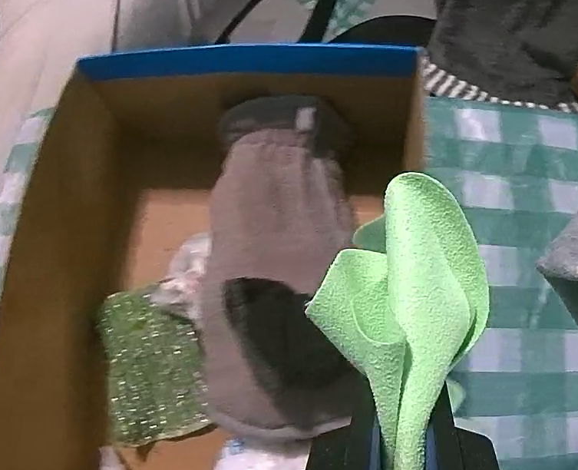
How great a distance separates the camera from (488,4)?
1.801 feet

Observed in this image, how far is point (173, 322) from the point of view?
0.302m

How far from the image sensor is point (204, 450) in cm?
28.3

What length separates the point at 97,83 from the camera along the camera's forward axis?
292 mm

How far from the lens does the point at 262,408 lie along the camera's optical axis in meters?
0.224

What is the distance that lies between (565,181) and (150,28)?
2.911 feet

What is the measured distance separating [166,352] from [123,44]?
0.761 metres

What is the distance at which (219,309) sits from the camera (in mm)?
244

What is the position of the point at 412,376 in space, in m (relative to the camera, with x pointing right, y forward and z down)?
(0.027, 0.098, 0.032)

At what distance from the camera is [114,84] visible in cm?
29.1

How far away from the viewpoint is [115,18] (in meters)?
0.829

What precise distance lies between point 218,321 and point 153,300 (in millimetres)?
78

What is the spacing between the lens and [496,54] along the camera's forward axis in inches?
22.90

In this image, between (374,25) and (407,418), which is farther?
(374,25)

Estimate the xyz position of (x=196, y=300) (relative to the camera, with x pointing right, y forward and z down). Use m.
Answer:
(-0.060, 0.292, 0.040)

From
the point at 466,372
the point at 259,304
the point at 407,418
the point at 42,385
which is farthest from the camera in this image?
the point at 466,372

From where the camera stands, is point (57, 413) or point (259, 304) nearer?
point (259, 304)

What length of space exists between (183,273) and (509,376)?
0.223 m

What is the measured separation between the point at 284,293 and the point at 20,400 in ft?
0.560

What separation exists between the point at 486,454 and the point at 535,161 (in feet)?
0.993

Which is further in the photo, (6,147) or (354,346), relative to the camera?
(6,147)

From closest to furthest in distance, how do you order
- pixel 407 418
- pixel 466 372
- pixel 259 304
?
pixel 407 418 < pixel 259 304 < pixel 466 372

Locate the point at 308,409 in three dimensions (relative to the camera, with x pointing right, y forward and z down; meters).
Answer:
(0.007, 0.222, 0.086)
